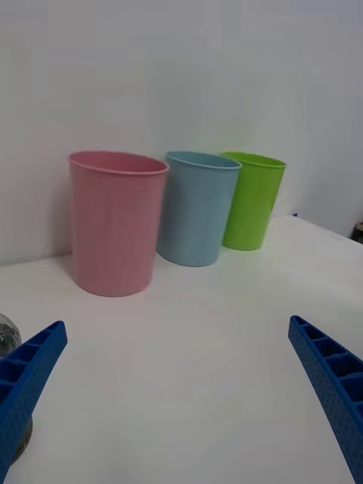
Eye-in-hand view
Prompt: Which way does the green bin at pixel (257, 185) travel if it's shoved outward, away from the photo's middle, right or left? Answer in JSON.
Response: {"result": "right"}

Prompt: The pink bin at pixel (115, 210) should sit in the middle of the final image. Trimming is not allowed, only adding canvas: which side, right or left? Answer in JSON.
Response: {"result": "left"}

